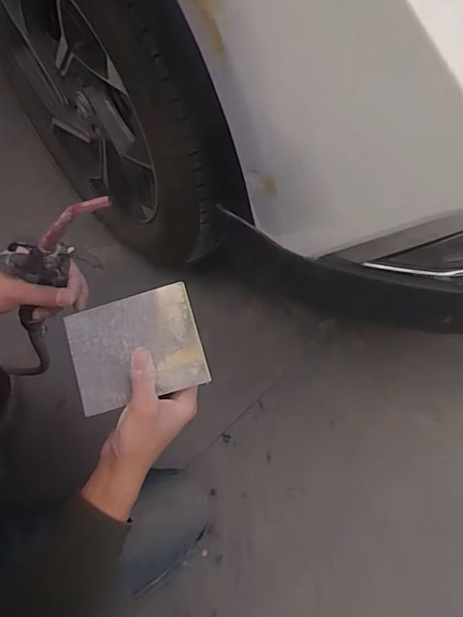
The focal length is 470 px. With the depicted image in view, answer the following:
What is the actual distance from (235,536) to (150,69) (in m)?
0.764

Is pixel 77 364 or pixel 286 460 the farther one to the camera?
pixel 286 460

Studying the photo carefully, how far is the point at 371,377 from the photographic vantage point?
101.4 cm

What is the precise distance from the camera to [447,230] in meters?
0.516

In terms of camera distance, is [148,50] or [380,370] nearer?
[148,50]

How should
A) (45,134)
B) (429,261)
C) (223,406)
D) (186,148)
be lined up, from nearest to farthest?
(429,261) → (186,148) → (223,406) → (45,134)

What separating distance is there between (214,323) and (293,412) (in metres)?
0.249

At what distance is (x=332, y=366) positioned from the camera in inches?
40.60

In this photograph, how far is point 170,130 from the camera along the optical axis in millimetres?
689

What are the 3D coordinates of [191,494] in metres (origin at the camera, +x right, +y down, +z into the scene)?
(-0.065, 0.302, 0.765)

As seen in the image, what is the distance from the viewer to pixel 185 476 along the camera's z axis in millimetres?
791

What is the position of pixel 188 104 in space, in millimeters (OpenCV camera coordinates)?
(-57, -273, 633)

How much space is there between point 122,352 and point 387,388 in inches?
28.09

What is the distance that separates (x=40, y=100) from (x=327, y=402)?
894 millimetres

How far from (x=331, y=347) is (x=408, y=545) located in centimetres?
40.6

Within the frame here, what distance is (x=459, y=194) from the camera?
46.4cm

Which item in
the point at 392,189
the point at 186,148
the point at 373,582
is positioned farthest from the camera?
the point at 373,582

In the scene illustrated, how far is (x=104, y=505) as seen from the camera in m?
0.414

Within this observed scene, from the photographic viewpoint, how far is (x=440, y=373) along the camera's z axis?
1000mm

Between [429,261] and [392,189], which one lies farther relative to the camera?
[429,261]

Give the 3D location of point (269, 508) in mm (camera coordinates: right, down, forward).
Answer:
(69, 364, 859)

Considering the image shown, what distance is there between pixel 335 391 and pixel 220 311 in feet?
0.982

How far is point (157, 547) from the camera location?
0.723 meters
